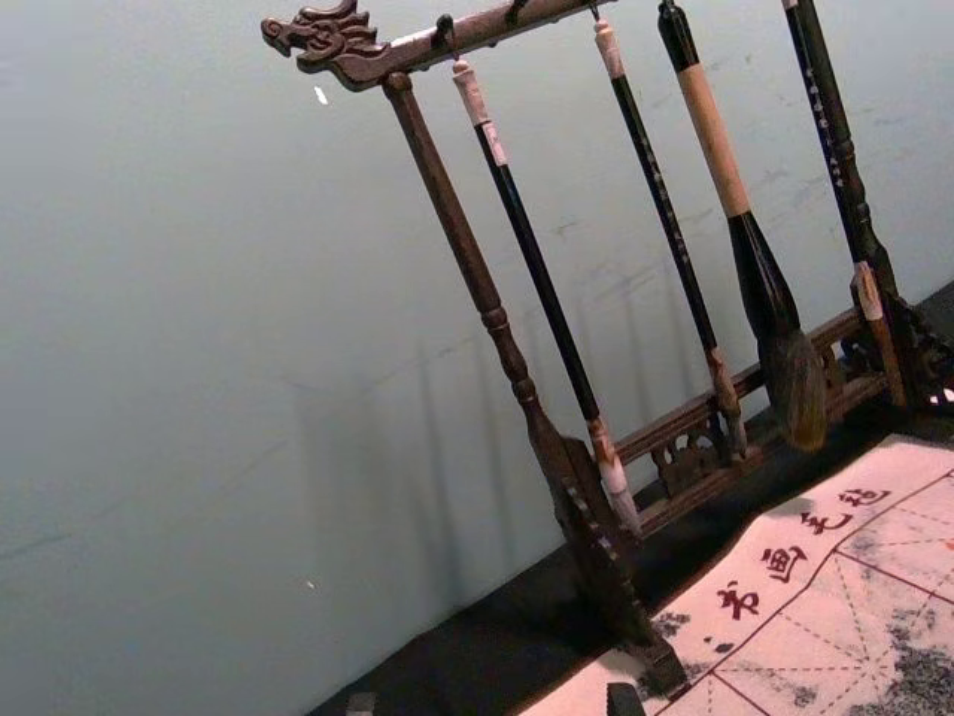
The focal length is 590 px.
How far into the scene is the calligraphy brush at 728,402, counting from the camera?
0.326 metres
